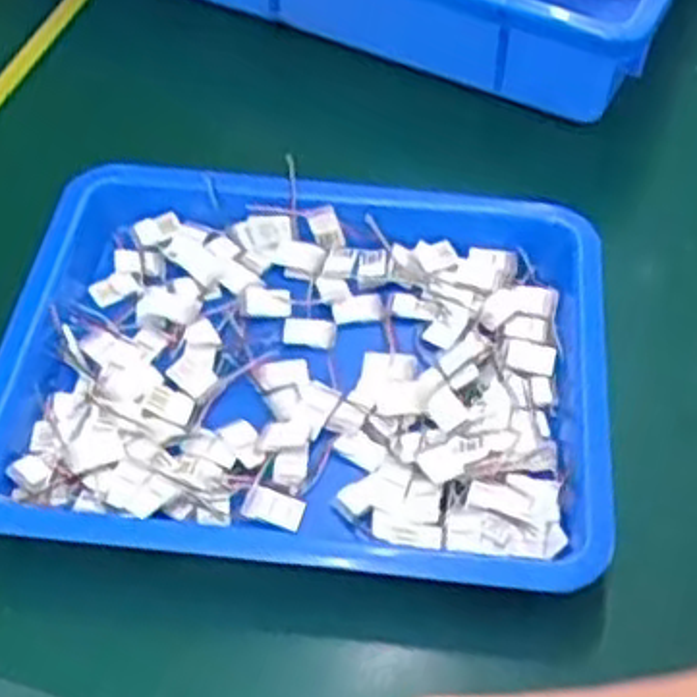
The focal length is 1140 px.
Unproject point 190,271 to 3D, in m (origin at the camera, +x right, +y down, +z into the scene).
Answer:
(-0.064, -0.031, 0.460)

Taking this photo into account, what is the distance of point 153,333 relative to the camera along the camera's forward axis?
17.29 inches

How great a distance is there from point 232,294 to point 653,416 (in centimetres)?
17.3

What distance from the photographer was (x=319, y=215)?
0.463 metres

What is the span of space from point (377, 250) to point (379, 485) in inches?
4.42

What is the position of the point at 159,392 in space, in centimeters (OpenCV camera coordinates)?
(-6.9, 1.6, 41.7)

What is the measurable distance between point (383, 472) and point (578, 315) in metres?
0.100

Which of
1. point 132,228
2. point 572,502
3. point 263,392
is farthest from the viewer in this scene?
point 132,228

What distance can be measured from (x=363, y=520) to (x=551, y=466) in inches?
2.68

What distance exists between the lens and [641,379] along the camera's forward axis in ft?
1.490

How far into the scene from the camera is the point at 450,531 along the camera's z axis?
383mm

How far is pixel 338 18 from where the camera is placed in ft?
1.797

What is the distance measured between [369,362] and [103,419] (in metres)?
0.101

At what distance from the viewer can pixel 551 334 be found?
0.439 meters

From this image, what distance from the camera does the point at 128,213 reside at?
471 mm

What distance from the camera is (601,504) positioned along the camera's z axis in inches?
14.77

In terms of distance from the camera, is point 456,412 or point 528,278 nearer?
point 456,412

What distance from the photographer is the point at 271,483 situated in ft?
1.302

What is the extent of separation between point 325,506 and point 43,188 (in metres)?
0.291

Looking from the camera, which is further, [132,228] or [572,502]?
[132,228]

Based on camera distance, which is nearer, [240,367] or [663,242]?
[240,367]

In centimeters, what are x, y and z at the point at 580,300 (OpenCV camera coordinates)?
(8.9, -1.9, 43.4)

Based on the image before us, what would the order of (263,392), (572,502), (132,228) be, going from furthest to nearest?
(132,228) > (263,392) > (572,502)
